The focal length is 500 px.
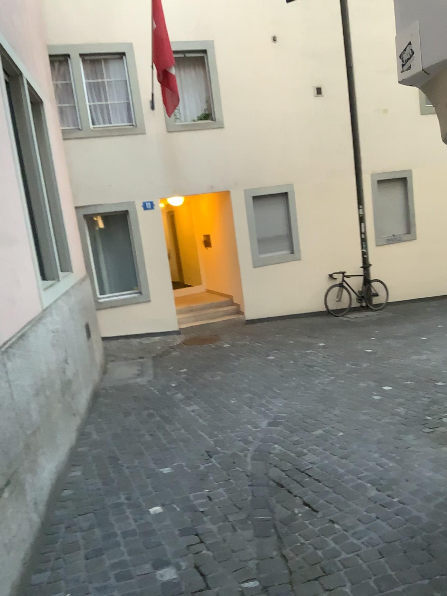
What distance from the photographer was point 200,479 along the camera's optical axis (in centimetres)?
343

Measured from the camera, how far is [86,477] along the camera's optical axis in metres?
3.61

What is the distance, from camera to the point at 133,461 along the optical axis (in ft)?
12.6

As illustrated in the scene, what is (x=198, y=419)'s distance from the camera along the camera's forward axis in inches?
184

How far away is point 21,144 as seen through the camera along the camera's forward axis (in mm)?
4906

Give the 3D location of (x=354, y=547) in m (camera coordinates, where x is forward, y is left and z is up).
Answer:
(2.46, -0.65, -1.26)

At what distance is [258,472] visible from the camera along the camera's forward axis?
3.45 meters

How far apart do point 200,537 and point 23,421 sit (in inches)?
48.6

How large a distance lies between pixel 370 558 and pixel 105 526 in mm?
1506

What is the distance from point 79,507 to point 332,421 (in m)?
2.17

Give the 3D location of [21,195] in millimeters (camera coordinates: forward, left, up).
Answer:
(3988, 1615, 769)

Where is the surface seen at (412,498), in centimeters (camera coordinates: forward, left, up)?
(281, -107, -117)

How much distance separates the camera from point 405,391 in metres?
4.82

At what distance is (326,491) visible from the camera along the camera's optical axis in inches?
120

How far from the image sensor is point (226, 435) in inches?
166

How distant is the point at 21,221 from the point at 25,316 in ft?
2.67
